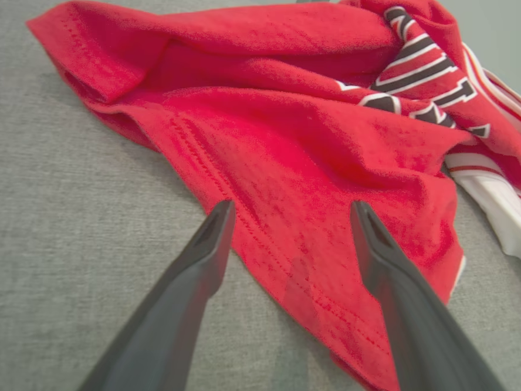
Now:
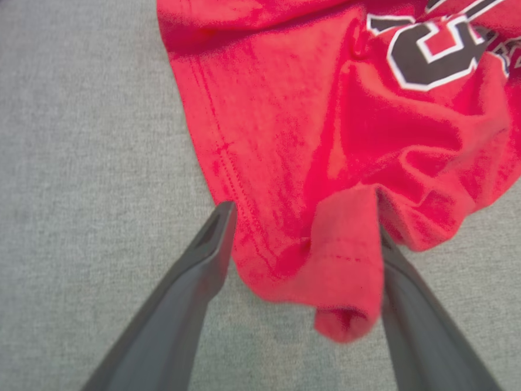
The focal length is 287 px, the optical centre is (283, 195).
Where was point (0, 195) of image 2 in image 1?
out of view
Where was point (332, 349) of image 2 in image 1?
out of view
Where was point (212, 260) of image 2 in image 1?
on the gripper
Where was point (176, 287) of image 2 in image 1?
on the gripper
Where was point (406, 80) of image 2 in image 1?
moved
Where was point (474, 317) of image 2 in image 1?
out of view
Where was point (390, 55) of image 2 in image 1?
moved
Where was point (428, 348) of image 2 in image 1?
on the gripper
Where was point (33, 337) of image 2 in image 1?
out of view
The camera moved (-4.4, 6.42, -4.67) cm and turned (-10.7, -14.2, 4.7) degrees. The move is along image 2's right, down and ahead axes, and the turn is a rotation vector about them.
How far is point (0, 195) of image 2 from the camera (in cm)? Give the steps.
In image 1: out of view, so can't triangulate
Estimated depth: about 14.3 cm
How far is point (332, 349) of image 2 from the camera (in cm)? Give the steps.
In image 1: out of view, so can't triangulate
Estimated depth: about 14.3 cm
